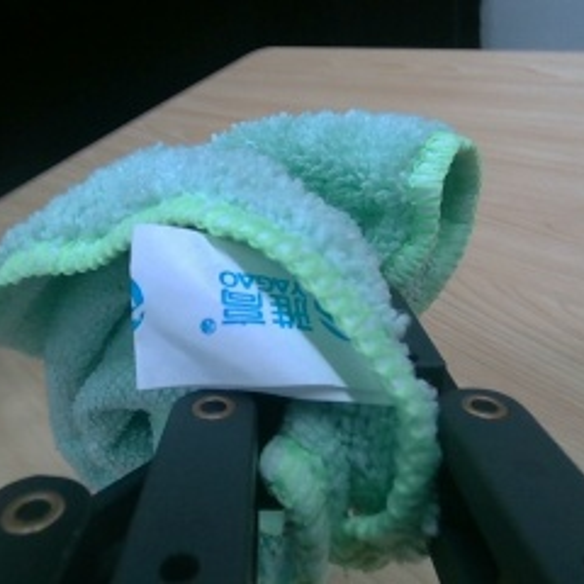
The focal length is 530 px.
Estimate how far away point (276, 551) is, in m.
0.074
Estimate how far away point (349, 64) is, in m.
0.523
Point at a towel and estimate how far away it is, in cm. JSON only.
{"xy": [334, 188], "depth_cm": 9.6}
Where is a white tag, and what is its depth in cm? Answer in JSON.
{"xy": [234, 332], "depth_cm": 7.3}
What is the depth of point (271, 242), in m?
0.073
